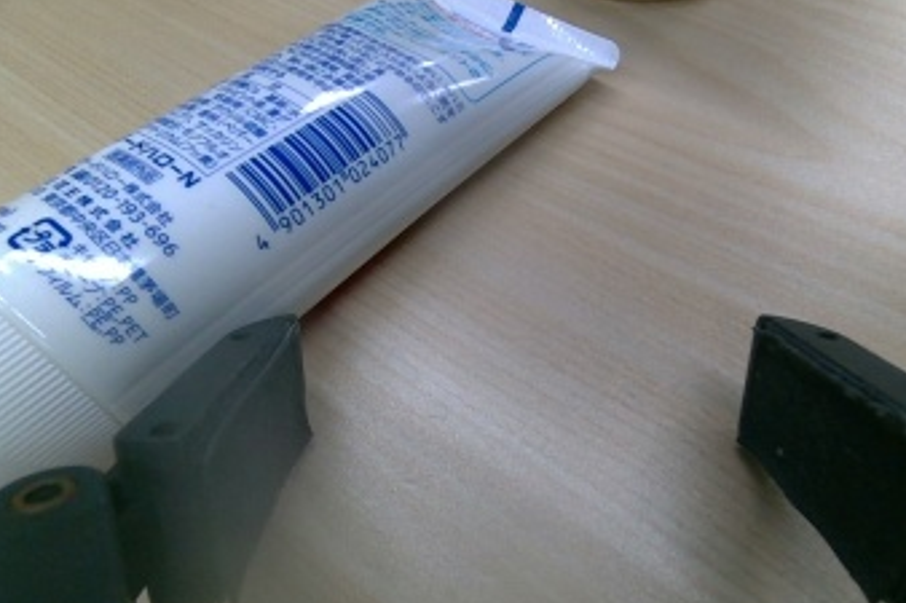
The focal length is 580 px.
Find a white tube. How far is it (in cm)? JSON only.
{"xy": [197, 229], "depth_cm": 8.6}
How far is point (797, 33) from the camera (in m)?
0.157
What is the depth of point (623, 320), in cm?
11.6
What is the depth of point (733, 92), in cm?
14.6
